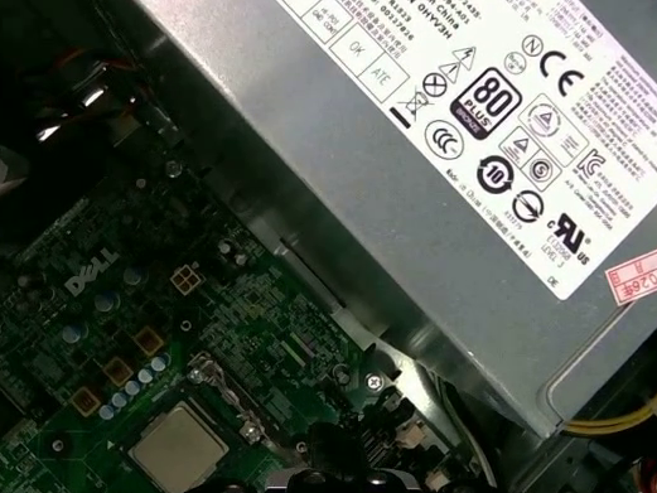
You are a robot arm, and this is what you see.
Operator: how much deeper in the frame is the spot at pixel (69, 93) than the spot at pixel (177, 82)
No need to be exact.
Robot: approximately 57mm
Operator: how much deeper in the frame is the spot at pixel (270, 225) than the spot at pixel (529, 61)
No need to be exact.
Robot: approximately 137mm
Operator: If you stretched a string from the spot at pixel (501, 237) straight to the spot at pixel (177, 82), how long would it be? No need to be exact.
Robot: approximately 82mm
